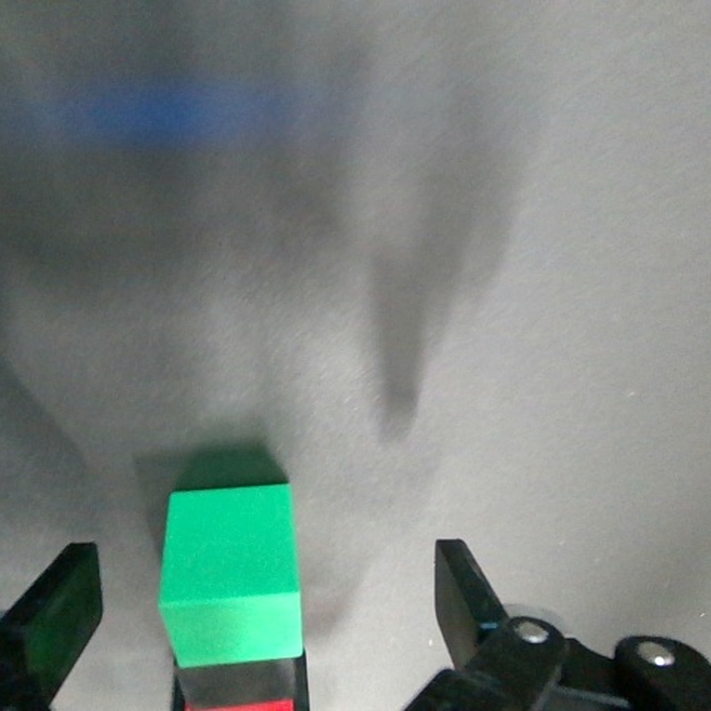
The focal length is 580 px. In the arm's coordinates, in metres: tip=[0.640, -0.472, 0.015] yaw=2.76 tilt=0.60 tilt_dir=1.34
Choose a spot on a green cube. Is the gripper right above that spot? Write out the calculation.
Green cube: pixel (230, 569)
Spot straight below the gripper: (269, 578)
Gap right in the picture ≈ -0.008 m
Gap up in the picture ≈ 0.024 m
Picture right, in the arm's axes = (cos(yaw), sin(yaw)) = (cos(2.76), sin(2.76)) = (-0.928, 0.372)
Picture up, in the arm's axes = (-sin(yaw), cos(yaw)) = (-0.372, -0.928)
Move = gap right · picture right + gap up · picture up = -0.008 · (-0.928, 0.372) + 0.024 · (-0.372, -0.928) = (-0.002, -0.025) m
Goal = tip + move = (0.640, -0.472) + (-0.002, -0.025) = (0.638, -0.497) m
Length of the move = √((-0.002)² + (-0.025)²) = 0.025 m
Lined up (within 0.02 m)? 0.025 ≥ 0.02, so no
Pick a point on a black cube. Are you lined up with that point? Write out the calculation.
Black cube: pixel (243, 680)
Spot straight below the gripper: (269, 578)
Gap right in the picture ≈ -0.010 m
Gap up in the picture ≈ -0.030 m
Picture right, in the arm's axes = (cos(yaw), sin(yaw)) = (cos(2.76), sin(2.76)) = (-0.928, 0.372)
Picture up, in the arm's axes = (-sin(yaw), cos(yaw)) = (-0.372, -0.928)
Move = gap right · picture right + gap up · picture up = -0.010 · (-0.928, 0.372) + (-0.030) · (-0.372, -0.928) = (0.020, 0.024) m
Goal = tip + move = (0.640, -0.472) + (0.020, 0.024) = (0.660, -0.448) m
Length of the move = √(0.020² + 0.024²) = 0.031 m
Lined up (within 0.02 m)? 0.031 ≥ 0.02, so no
